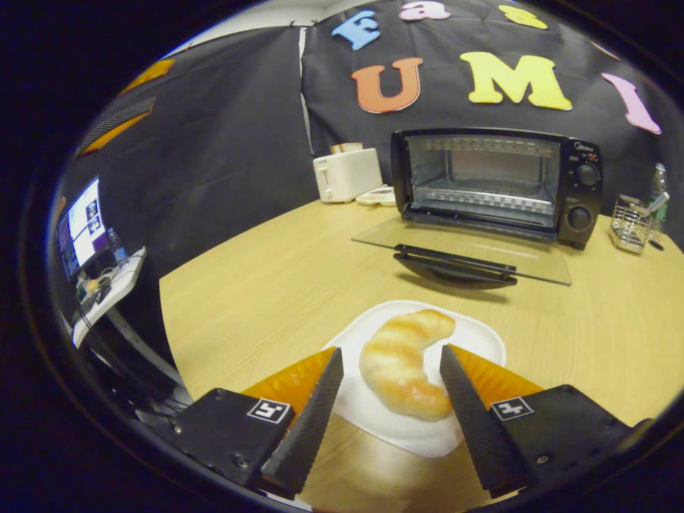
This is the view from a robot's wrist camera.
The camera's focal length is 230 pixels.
Q1. Judging from the image, how far is the croissant at pixel (401, 359) from the surface at (408, 434)? No need to be exact.
A1. Roughly 6 cm.

Q2. Give the pixel coordinates of the counter.
A2. (252, 285)

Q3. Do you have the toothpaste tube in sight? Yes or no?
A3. no

Q4. dist the surface at (276, 260) to the surface at (255, 163)? No need to be exact.
A4. Roughly 63 cm in a straight line.

Q5. Camera-to-surface at (512, 167) range? No need to be exact.
A5. The depth is 40 cm.

